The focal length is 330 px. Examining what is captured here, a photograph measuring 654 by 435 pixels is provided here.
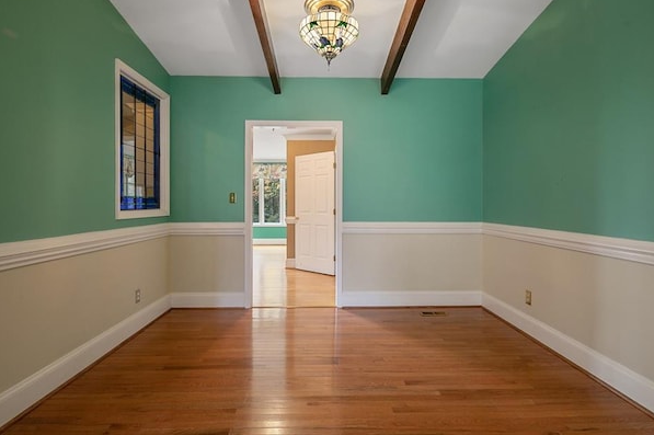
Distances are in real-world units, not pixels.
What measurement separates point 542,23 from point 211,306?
13.4ft

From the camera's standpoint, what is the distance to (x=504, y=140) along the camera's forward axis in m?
3.23

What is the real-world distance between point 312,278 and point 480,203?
2618 millimetres

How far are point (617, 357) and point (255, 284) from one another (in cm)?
388

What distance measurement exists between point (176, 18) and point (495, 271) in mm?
3812

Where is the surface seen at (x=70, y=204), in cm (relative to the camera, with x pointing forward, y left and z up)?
(213, 166, 9)

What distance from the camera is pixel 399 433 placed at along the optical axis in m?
1.64

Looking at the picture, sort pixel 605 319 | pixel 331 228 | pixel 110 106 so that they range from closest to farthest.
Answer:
pixel 605 319 < pixel 110 106 < pixel 331 228

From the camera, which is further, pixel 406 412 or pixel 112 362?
pixel 112 362

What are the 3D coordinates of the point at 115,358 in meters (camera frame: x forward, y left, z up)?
(2.44, 1.56, -1.04)

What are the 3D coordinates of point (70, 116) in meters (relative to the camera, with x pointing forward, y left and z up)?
(2.12, 1.65, 0.65)

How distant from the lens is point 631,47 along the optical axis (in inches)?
74.1

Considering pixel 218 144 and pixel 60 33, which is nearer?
pixel 60 33

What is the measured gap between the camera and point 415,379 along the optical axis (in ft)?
6.97

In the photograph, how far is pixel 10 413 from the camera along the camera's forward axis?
5.67ft

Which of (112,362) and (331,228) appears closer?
(112,362)

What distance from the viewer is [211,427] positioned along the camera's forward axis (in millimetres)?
1685

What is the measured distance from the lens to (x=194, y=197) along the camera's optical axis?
141 inches

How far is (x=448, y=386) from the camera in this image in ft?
6.73

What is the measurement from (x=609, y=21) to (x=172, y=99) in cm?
376

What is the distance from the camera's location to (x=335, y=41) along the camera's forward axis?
6.92 feet

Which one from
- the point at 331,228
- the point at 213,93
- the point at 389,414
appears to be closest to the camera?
the point at 389,414

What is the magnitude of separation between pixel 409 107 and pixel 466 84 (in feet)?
2.27
